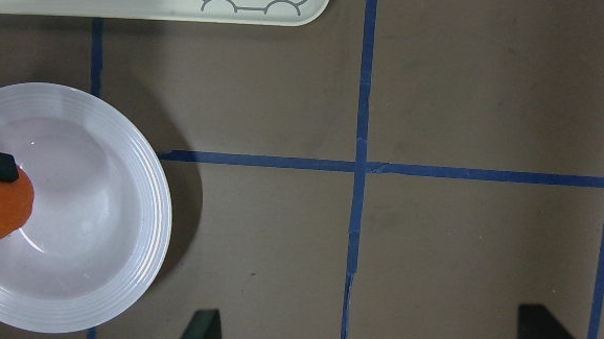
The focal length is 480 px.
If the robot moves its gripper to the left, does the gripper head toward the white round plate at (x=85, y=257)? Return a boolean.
true
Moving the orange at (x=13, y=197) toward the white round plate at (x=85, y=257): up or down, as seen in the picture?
down
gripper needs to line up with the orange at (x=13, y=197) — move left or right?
left
